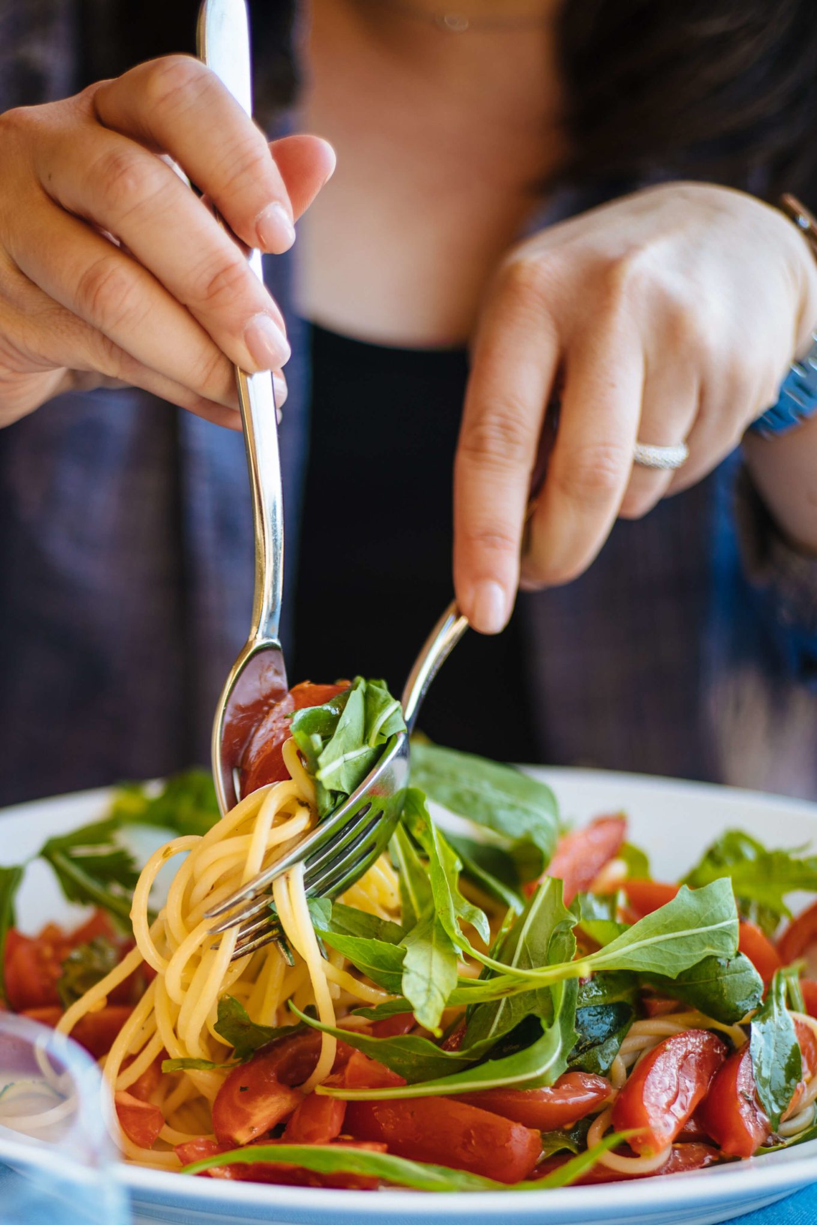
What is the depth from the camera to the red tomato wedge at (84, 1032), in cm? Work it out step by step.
Opposite edges: (27, 1009), (105, 1054)
Actual size parallel to the image plane ≈ 1.9 cm
Apparent size = √((105 - 27)² + (1054 - 1009)²) = 90 px
Focal length ≈ 2380 px
Distance = focal length · actual size / apparent size = 2380 · 1.9 / 90 = 50.2 cm
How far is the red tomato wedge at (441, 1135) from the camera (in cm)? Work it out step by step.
Opposite edges: (346, 1109), (539, 1156)
Actual size parallel to the image plane ≈ 3.9 cm
Apparent size = √((539 - 346)² + (1156 - 1109)²) = 199 px
Distance = focal length · actual size / apparent size = 2380 · 3.9 / 199 = 46.6 cm
